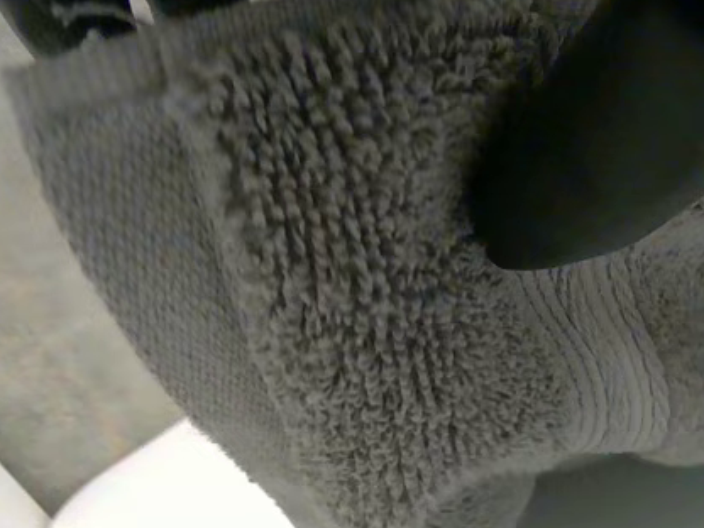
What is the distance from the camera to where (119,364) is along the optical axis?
2.138ft

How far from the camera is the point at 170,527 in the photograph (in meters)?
0.49

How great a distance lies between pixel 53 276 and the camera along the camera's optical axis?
0.63 meters

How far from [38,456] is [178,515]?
0.22 metres

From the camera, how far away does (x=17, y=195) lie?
2.002 ft

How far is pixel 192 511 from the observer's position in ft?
1.61

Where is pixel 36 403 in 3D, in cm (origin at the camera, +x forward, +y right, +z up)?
(63.8, -29.3, -13.1)

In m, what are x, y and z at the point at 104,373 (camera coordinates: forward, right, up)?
(0.649, -0.235, -0.105)

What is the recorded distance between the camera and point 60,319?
0.63 metres

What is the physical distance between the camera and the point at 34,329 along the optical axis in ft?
2.06

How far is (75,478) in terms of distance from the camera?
65.5cm

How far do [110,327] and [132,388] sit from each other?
64mm

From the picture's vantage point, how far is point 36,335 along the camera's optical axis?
0.63 meters

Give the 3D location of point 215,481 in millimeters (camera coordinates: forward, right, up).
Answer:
(514, -105, -168)
